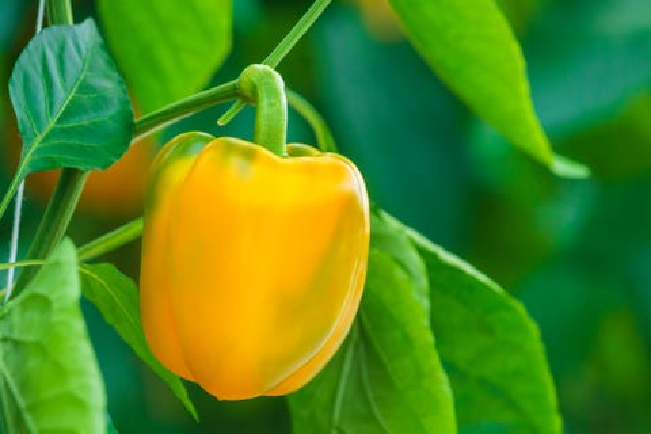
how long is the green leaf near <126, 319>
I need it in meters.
Roughly 0.069 m.
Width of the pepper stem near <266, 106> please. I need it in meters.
Roughly 0.011 m.
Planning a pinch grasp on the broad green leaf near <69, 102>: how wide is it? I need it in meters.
Roughly 0.041 m.
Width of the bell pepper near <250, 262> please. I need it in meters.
Roughly 0.077 m.
